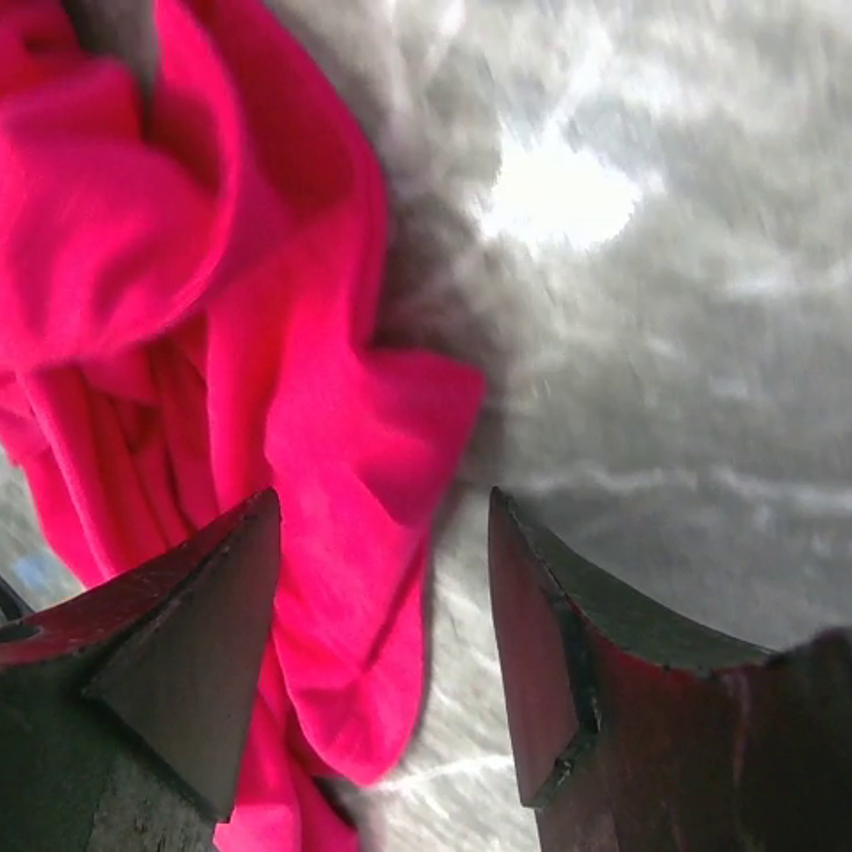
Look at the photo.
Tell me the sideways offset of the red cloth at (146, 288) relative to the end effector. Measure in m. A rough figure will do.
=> 0.04 m to the left.
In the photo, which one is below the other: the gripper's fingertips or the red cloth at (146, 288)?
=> The gripper's fingertips.
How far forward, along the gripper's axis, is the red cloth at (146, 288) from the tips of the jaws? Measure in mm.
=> About 20 mm.
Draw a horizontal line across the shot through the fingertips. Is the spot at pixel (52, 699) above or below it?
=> Below.
